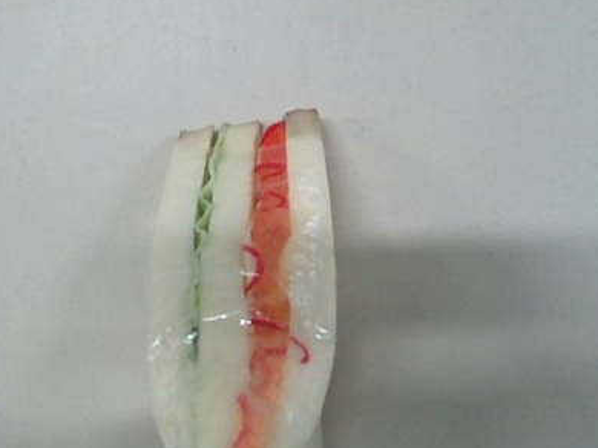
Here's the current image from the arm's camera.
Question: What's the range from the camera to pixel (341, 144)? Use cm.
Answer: I'd say 21 centimetres.

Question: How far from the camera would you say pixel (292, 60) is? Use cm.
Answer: It's about 21 centimetres away.

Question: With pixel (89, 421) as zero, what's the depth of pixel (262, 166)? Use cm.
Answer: -4 centimetres.

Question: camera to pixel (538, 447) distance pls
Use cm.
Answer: Somewhere near 22 centimetres.

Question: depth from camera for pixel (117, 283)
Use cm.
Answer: Somewhere near 21 centimetres.

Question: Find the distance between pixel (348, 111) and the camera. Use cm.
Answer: Estimated at 21 centimetres.

